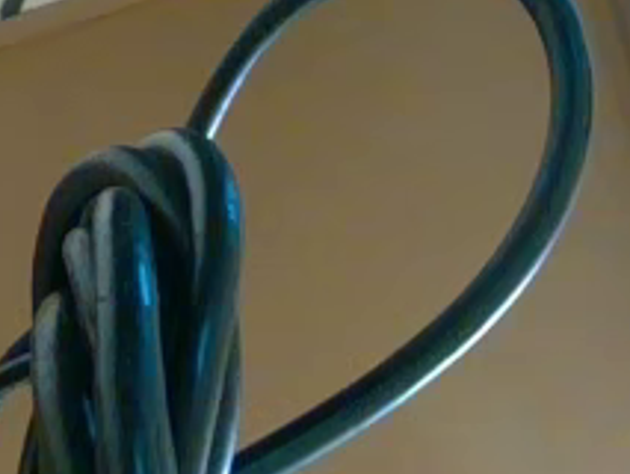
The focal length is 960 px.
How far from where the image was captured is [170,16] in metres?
0.835

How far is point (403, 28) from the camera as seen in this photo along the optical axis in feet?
2.676

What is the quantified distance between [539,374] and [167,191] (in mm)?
692

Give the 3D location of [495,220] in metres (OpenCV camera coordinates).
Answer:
(0.136, -0.012, 0.784)

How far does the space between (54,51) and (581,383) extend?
51.5 cm

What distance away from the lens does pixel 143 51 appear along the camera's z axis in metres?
0.831

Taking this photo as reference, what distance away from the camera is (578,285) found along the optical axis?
76.9 cm

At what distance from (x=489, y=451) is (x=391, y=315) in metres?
0.126

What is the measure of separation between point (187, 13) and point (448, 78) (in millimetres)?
227

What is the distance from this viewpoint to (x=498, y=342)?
0.767 m

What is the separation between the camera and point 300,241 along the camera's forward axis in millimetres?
791

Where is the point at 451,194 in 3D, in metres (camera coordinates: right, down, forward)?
(0.103, -0.033, 0.790)

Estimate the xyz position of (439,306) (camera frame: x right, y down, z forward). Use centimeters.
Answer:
(9.3, 5.5, 77.5)

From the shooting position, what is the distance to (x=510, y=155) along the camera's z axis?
792 millimetres

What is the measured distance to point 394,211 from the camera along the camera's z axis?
791 mm

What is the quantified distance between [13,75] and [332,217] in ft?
1.026

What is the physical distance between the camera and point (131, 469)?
0.083 metres

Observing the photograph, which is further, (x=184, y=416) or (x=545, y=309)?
(x=545, y=309)
